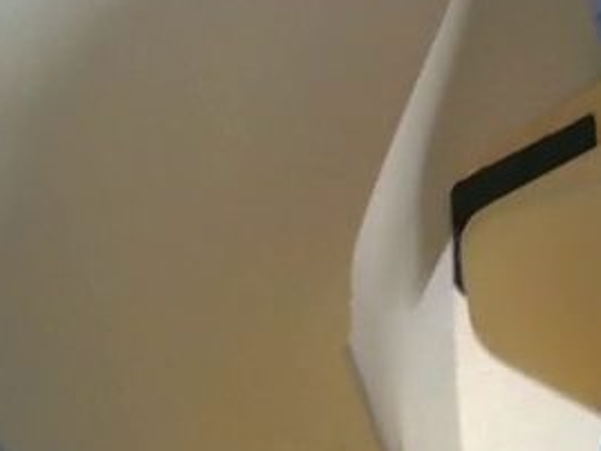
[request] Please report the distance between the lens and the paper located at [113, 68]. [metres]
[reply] 0.099
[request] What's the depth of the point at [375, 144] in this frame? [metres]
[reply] 0.118
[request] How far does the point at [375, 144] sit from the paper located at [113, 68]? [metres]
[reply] 0.037
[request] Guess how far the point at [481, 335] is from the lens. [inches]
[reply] 3.7
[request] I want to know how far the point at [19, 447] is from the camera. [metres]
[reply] 0.098
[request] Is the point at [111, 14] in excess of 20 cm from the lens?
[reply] no
